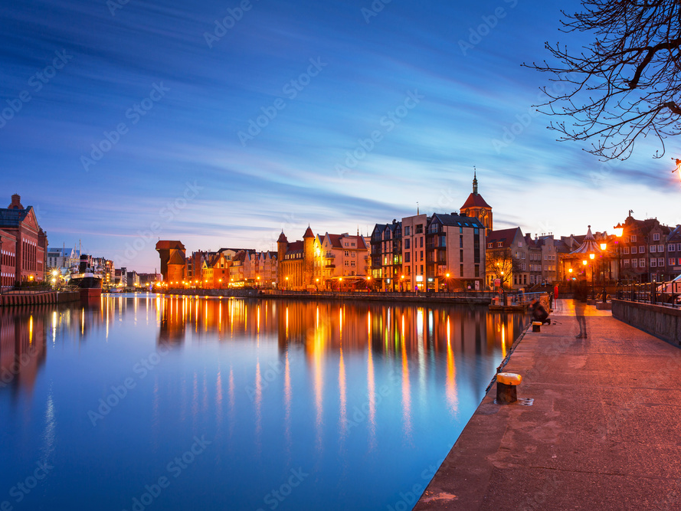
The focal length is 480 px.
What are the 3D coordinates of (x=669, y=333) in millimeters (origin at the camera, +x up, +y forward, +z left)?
(-2843, 17680, -11960)

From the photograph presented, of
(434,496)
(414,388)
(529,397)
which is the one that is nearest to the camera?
(434,496)

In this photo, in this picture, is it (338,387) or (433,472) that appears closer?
(433,472)

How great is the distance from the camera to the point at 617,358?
45.3 ft

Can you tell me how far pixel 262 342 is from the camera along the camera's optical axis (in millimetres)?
31793

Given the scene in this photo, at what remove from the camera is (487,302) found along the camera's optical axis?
219ft

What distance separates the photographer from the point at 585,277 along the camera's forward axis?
180 feet

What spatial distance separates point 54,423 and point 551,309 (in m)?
38.2

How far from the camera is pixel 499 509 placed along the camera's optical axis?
4.72 m

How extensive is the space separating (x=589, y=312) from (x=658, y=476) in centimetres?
3492

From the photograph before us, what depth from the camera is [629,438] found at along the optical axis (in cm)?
674

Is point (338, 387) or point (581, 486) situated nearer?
point (581, 486)

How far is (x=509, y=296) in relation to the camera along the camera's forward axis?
6145 centimetres

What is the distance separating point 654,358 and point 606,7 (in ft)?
35.9

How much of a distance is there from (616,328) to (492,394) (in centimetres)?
1611

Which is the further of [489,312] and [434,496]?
[489,312]

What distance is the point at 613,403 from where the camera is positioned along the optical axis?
8681 millimetres

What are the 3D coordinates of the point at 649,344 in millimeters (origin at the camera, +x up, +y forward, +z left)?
(-3046, 16637, -10561)

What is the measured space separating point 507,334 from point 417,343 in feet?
25.5

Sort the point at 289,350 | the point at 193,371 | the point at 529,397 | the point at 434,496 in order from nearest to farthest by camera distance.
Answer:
the point at 434,496, the point at 529,397, the point at 193,371, the point at 289,350

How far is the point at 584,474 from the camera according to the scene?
552 cm

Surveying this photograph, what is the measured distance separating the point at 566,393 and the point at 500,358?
1386 centimetres

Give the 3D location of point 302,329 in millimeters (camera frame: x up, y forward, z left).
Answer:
(-6211, 40109, 3179)
